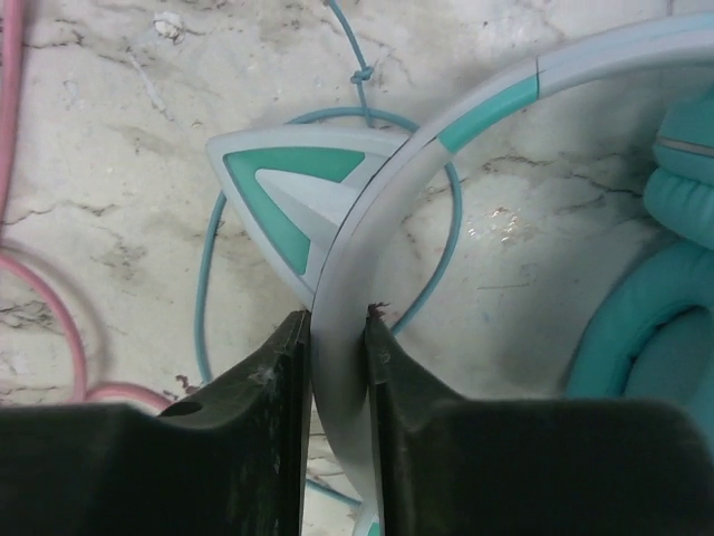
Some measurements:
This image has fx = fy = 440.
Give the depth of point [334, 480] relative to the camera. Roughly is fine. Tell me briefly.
Around 19 centimetres.
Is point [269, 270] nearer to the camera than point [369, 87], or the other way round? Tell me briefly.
Point [369, 87] is closest.
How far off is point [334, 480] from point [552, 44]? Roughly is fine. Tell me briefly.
Approximately 18 centimetres.
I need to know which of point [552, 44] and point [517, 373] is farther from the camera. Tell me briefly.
Point [517, 373] is farther.
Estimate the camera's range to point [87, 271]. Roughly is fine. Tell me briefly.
That's 15 centimetres.
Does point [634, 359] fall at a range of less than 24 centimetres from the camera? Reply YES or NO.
YES
